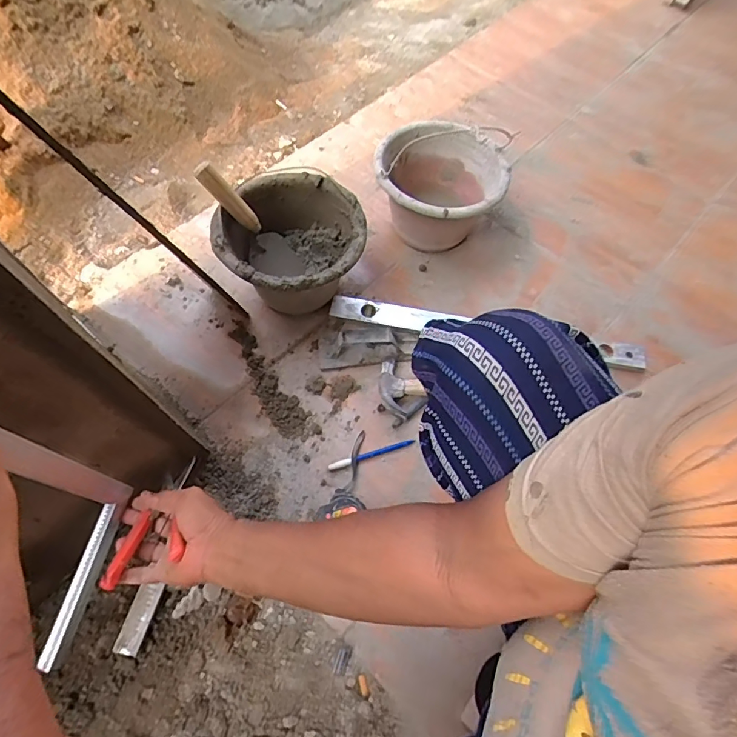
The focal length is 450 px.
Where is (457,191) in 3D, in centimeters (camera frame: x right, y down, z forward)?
(18.8, -37.2, 95.2)

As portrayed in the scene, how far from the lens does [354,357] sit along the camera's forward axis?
821 millimetres

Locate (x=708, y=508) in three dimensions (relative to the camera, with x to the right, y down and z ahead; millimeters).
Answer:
(154, 63, 204)

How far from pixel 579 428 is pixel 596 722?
0.165 metres

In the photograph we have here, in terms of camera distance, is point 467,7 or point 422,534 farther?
point 467,7

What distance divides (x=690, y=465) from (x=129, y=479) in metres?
0.590

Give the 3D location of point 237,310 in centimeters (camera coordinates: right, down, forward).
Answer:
(-24.8, -11.1, 85.5)

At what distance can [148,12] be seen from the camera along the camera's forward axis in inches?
43.16

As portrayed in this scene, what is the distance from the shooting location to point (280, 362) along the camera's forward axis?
0.821 m

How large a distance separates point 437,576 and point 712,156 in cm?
123.4

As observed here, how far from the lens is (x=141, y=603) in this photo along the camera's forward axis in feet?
1.975

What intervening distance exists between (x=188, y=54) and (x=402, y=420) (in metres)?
1.075

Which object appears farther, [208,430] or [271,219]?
[271,219]

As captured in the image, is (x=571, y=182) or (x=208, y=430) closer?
(x=208, y=430)

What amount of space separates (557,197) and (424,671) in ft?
3.142

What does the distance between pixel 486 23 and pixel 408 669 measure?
1672 millimetres

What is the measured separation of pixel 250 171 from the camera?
3.551 feet

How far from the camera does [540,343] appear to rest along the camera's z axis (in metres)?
0.355

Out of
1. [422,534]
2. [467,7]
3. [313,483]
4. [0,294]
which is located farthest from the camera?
[467,7]

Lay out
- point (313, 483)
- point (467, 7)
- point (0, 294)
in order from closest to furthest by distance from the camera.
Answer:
point (0, 294)
point (313, 483)
point (467, 7)

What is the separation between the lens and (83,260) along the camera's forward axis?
0.943 m

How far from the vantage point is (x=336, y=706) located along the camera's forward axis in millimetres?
595

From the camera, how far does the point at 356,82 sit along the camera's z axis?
1.306 meters
